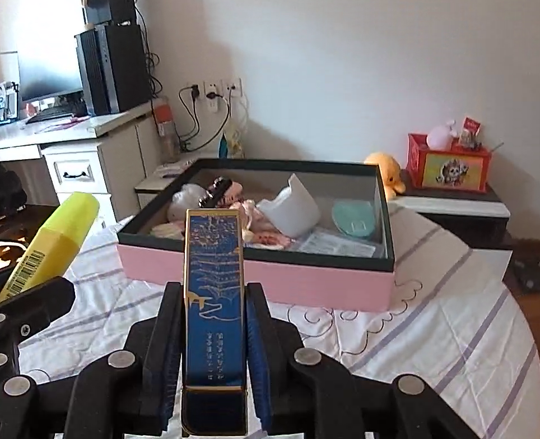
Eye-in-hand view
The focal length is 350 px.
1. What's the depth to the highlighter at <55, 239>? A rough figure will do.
14 cm.
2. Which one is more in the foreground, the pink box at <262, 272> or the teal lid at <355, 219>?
The pink box.
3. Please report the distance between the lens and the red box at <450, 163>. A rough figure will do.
121 cm.
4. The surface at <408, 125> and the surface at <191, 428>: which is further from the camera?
The surface at <408, 125>.
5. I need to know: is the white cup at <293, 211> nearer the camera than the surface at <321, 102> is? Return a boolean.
True
